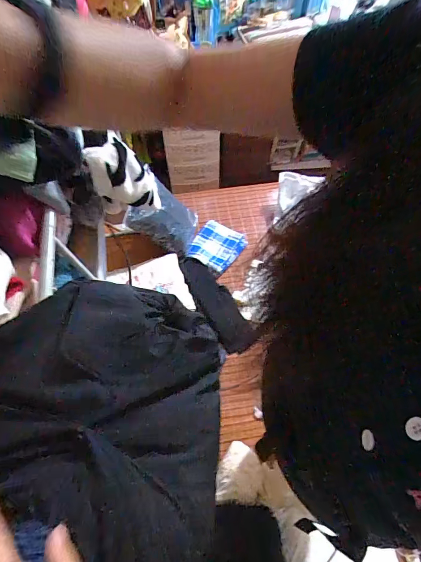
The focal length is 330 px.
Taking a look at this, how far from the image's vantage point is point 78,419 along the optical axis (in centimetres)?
34.8

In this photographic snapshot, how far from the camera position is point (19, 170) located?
0.357 meters

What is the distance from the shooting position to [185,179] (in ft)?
6.528

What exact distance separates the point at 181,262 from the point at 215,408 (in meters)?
1.147

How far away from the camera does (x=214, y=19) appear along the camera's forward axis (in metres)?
1.339

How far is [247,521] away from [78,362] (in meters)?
1.034

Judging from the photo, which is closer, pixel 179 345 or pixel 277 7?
pixel 179 345

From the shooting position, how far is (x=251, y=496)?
113.5cm

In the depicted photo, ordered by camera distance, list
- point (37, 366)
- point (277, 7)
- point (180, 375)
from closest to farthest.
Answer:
1. point (37, 366)
2. point (180, 375)
3. point (277, 7)

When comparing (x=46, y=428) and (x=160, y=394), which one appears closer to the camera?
(x=46, y=428)

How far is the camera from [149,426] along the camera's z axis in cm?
38.0

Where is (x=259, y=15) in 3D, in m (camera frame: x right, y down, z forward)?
(0.214, -1.168, 1.474)

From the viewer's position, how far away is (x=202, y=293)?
151.6 centimetres

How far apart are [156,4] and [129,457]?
67.62 inches

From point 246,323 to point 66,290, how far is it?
1.125 meters

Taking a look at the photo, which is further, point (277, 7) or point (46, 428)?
point (277, 7)

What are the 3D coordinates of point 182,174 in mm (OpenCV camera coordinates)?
(-161, -623, 1958)

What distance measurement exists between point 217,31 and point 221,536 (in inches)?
74.47

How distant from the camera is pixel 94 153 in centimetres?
51.4

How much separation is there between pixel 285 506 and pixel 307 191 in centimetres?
122.6

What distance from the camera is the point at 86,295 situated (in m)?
0.429

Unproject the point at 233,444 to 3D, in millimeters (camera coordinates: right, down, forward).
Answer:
(87, 621, 1268)

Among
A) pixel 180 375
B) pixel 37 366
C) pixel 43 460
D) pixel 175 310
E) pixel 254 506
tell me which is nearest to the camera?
pixel 43 460
